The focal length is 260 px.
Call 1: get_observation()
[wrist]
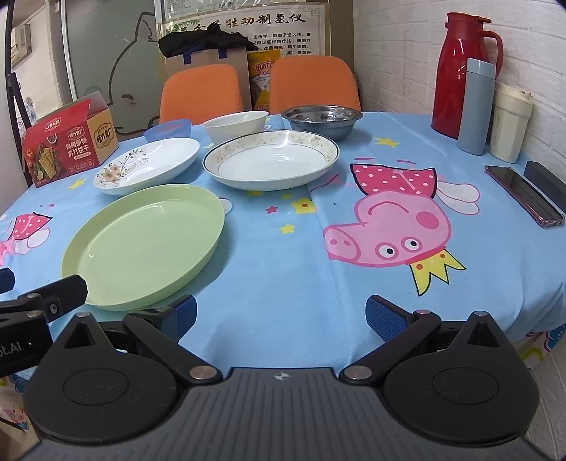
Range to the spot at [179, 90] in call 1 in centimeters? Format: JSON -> {"result_cm": 90.7}
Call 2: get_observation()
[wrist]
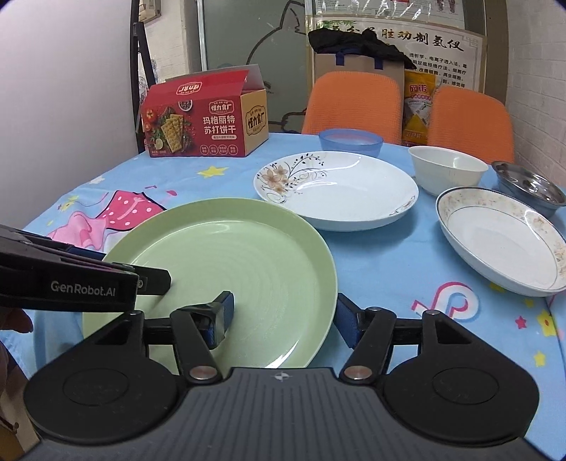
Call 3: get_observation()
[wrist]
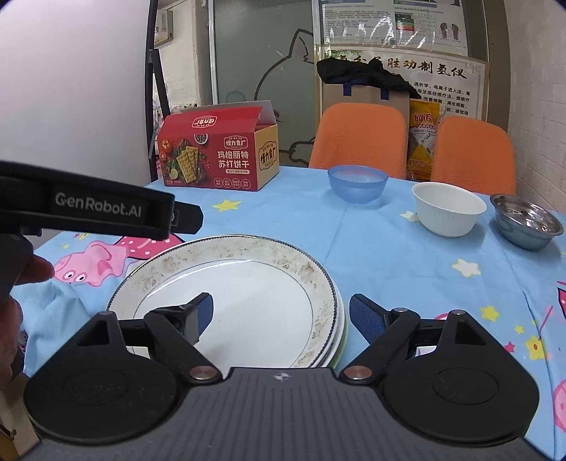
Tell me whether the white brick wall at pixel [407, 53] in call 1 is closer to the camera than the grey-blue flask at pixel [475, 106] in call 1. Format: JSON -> {"result": false}
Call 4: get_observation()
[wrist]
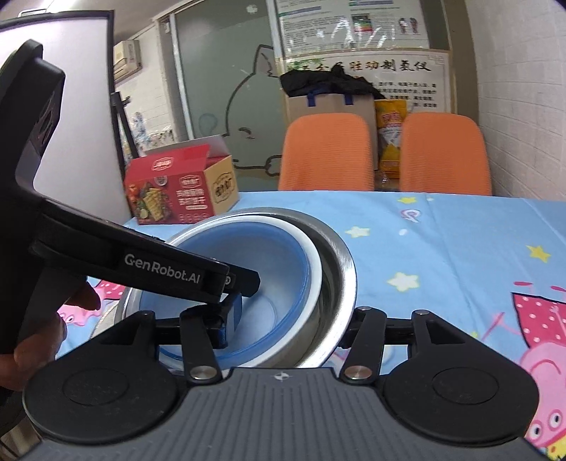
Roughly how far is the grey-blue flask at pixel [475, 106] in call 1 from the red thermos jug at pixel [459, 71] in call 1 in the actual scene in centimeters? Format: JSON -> {"result_cm": 11.9}
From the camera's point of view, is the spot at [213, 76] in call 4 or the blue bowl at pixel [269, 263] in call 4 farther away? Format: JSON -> {"result": "spot at [213, 76] in call 4"}
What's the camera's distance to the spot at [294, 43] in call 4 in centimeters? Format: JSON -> {"result_cm": 118.4}
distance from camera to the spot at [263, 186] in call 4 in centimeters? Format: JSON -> {"result_cm": 173.6}
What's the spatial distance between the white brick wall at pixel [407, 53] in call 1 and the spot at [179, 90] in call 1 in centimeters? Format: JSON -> {"result_cm": 88.9}
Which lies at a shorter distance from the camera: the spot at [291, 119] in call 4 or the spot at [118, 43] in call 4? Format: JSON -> {"result": "spot at [291, 119] in call 4"}
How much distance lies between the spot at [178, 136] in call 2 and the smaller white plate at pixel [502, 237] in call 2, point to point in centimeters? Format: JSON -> {"result_cm": 53.2}
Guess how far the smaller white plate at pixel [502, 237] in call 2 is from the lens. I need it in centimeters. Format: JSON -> {"result_cm": 21.7}
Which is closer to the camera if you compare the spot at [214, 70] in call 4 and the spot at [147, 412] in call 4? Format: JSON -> {"result": "spot at [147, 412] in call 4"}
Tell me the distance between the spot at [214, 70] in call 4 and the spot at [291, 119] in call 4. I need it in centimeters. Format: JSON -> {"result_cm": 71.0}
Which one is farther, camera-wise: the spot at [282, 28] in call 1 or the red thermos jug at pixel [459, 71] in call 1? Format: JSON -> {"result": "spot at [282, 28] in call 1"}
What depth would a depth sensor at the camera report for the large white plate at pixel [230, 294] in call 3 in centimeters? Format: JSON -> {"result_cm": 19.9}
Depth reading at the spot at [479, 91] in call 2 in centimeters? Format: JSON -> {"result_cm": 93.5}
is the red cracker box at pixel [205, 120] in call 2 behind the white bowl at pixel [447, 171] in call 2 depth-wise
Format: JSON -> {"result": true}
